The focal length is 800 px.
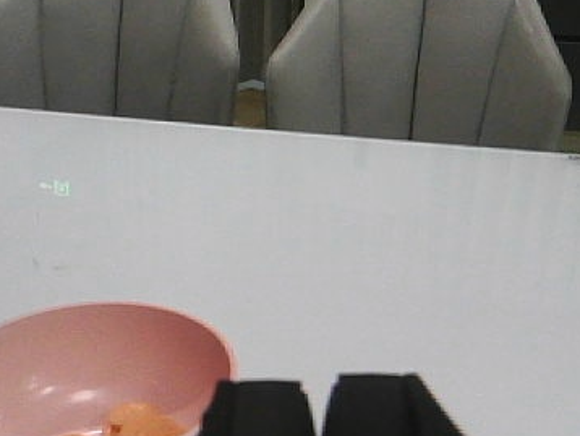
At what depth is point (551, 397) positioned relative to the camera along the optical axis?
1.519ft

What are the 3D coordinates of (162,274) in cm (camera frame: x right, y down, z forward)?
(-9.3, 4.2, 58.5)

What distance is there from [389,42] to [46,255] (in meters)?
0.892

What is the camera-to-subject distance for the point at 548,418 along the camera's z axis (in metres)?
0.443

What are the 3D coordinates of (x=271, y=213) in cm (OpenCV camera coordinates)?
(-1.6, -0.4, 70.2)

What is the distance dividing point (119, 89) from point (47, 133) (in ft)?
2.018

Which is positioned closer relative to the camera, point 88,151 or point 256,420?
point 256,420

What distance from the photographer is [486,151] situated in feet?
2.935

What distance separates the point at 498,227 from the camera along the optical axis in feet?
2.278

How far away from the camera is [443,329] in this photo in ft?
1.735

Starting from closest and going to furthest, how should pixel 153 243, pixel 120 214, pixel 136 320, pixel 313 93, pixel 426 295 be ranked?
pixel 136 320
pixel 426 295
pixel 153 243
pixel 120 214
pixel 313 93

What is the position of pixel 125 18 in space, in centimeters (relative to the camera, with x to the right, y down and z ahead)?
(-29.8, -36.1, 145.5)

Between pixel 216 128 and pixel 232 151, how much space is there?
0.090m

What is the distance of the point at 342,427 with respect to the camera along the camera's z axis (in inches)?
4.13

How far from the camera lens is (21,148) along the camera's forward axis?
0.833 metres

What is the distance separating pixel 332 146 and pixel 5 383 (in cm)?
54.6

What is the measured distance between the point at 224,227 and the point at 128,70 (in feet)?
2.874

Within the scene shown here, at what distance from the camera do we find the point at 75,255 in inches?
23.88

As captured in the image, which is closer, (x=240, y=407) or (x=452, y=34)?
(x=240, y=407)

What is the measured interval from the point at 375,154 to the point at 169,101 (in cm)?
65.6

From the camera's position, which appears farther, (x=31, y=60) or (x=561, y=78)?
(x=31, y=60)

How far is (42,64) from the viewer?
144.6 cm

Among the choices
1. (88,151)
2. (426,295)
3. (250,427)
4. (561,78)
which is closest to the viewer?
(250,427)
